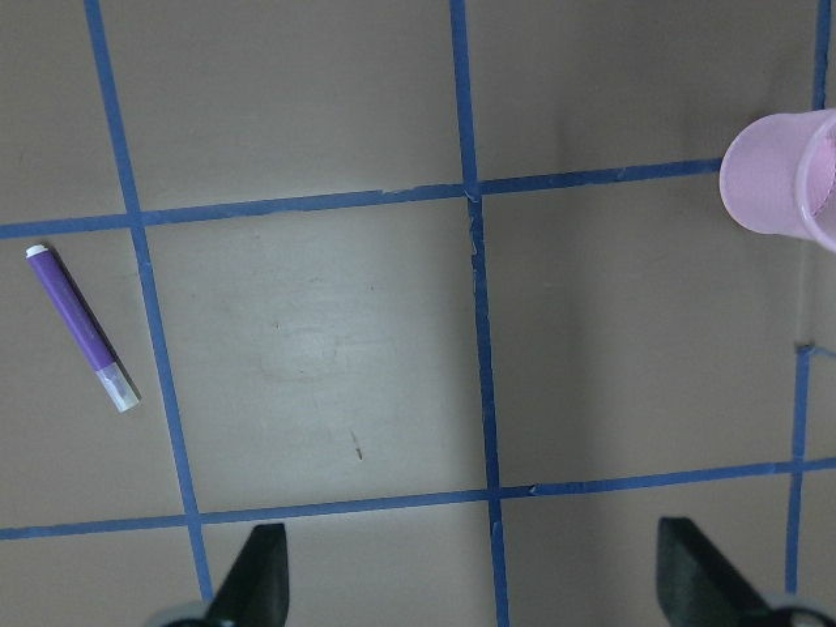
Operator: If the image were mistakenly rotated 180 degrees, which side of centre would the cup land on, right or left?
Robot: left
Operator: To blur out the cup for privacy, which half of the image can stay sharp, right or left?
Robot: left
